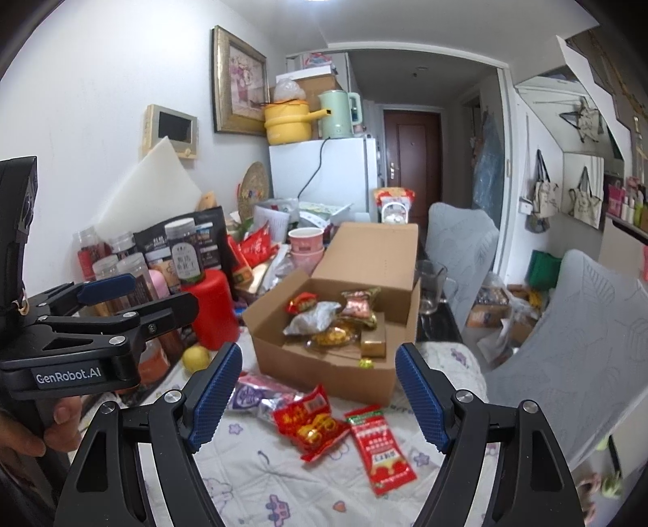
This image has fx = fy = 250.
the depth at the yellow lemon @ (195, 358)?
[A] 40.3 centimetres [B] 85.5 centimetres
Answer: [A]
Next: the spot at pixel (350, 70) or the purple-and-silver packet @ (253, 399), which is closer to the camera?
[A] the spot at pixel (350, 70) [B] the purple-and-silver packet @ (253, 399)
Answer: [B]
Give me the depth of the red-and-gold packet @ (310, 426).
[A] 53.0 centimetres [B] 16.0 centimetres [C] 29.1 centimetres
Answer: [C]
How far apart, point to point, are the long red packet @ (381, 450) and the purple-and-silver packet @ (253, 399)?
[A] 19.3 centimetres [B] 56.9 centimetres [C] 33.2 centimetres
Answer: [A]
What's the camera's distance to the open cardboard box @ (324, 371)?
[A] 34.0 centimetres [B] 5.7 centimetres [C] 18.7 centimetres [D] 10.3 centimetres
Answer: [A]
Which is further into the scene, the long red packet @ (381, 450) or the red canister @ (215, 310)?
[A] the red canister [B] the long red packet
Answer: [A]
